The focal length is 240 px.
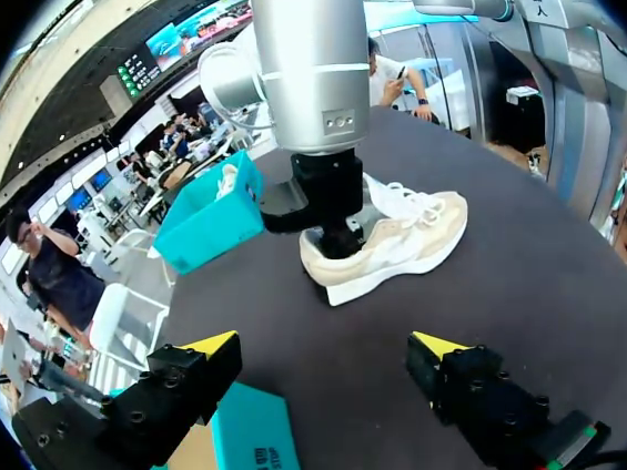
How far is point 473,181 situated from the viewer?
420mm

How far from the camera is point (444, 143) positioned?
1.844 feet

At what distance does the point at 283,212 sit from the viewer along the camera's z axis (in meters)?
0.239

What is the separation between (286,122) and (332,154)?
0.180 feet

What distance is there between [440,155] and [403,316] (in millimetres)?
450

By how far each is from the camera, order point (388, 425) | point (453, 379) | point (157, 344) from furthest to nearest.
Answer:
point (157, 344), point (388, 425), point (453, 379)

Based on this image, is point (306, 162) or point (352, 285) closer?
point (306, 162)

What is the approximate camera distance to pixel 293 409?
259 mm

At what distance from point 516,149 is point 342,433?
245.8 centimetres

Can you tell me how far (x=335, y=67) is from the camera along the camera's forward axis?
0.143m

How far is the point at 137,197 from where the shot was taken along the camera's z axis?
4343 millimetres

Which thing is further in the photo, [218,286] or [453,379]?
[218,286]

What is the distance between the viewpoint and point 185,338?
43.8cm

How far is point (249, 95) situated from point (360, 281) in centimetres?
28.1

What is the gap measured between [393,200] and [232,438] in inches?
13.14

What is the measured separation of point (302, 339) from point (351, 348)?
0.081 metres

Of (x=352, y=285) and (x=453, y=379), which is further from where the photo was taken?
(x=352, y=285)

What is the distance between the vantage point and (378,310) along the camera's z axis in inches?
12.69

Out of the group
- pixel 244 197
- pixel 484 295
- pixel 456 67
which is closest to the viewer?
pixel 484 295

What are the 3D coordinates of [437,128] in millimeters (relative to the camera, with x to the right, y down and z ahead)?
(405, -362, 642)

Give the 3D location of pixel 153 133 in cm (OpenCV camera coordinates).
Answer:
(-405.1, -260.6, 452.1)

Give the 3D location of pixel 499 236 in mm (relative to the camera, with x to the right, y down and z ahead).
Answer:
(316, -2, 307)

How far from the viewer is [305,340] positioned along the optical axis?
335 millimetres
